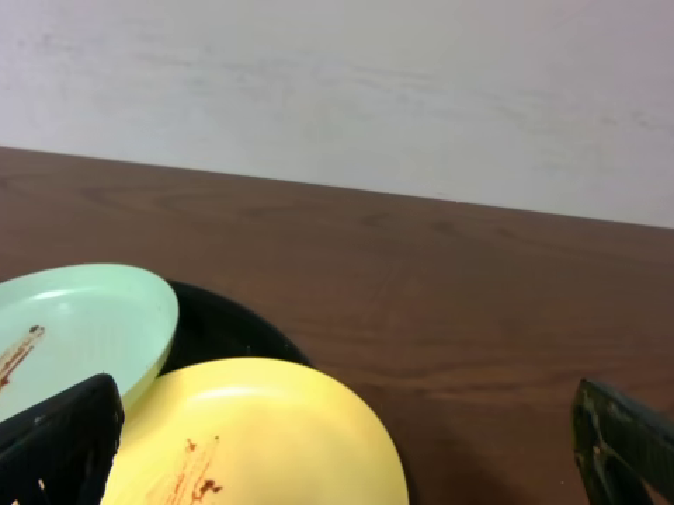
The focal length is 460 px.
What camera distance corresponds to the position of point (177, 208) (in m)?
0.522

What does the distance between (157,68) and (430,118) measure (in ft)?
1.106

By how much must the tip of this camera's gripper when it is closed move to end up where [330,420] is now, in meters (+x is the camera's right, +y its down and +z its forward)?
(-0.004, 0.062, 0.167)

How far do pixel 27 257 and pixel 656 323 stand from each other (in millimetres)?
585

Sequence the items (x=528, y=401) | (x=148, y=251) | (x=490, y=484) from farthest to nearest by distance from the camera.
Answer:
(x=148, y=251) → (x=528, y=401) → (x=490, y=484)

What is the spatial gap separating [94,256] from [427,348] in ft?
1.028

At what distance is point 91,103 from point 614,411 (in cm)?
65.1

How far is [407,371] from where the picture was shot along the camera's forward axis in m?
0.339

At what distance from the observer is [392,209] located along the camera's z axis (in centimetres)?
58.2

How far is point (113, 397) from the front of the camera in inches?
3.68

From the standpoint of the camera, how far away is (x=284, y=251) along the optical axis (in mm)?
467

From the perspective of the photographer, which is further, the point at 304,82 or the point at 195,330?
the point at 304,82

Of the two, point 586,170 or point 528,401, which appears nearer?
point 528,401

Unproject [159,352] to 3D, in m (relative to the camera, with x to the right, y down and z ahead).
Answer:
(-0.109, 0.062, 0.281)

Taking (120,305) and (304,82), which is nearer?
(120,305)

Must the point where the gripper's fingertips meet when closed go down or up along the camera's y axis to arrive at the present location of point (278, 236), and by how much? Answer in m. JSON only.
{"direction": "up", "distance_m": 0.052}

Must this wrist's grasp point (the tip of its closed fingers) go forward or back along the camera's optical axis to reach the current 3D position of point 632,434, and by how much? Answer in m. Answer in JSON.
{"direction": "back", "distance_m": 0.020}

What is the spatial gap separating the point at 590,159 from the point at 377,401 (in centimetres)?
45.6

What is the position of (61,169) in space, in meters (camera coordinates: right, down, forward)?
(-0.354, -0.108, 0.584)

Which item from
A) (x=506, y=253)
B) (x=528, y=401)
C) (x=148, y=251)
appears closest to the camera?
(x=528, y=401)

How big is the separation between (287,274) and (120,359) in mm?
173

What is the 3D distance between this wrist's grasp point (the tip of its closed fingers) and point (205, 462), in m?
0.185

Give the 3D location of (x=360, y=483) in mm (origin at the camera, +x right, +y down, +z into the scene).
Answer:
(12, 118, 233)

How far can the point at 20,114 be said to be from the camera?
593 mm

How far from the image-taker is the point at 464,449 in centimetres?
28.4

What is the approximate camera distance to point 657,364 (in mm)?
373

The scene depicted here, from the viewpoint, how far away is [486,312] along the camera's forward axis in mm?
412
